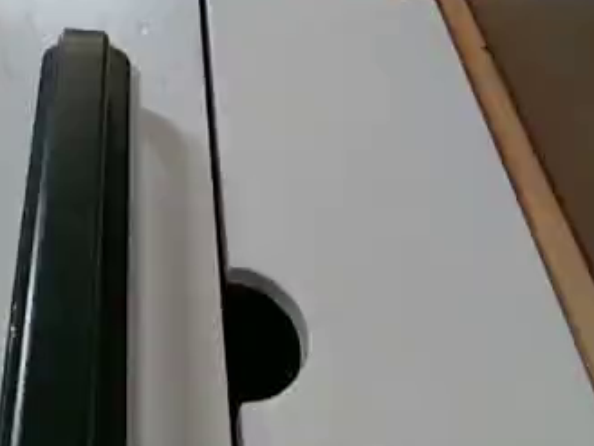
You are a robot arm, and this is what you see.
Distance between the black handle at (53, 334) and the surface at (517, 297) please
Give it in cm. Round it. Answer in JSON.
Answer:
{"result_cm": 14}
How far does the camera sit from the black handle at (53, 334) in cm? Round it. Answer in JSON.
Answer:
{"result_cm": 14}
If I'm looking through this camera, how far away is the surface at (585, 44) in cm? Round it. Answer in JSON.
Answer:
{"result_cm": 24}
